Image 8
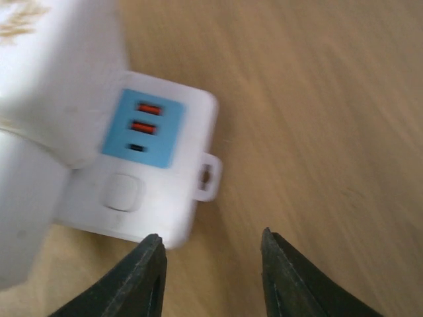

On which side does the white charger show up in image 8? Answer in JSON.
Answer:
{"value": "left"}
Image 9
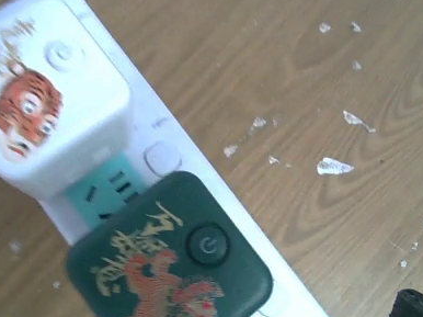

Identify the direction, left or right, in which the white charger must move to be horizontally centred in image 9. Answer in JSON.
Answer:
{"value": "right"}
